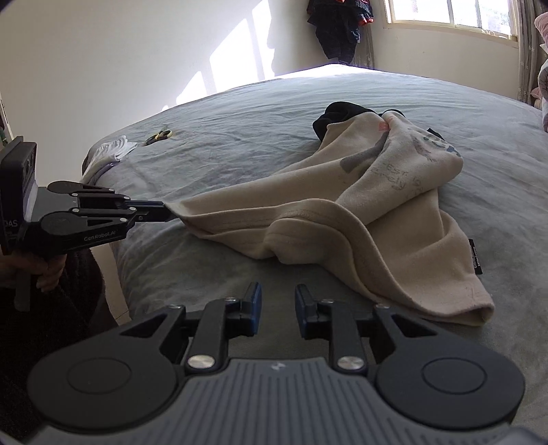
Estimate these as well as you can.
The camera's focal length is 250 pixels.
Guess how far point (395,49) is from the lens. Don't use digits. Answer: One hundred ninety-four centimetres.
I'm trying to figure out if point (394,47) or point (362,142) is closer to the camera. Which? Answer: Point (362,142).
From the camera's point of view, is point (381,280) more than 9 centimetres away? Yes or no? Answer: Yes.
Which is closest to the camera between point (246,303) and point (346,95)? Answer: Point (246,303).
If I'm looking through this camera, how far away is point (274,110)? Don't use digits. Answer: Sixty-nine centimetres.
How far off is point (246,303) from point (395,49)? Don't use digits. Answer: Two hundred ninety centimetres.
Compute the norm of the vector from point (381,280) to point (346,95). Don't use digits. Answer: Seventy-nine centimetres.
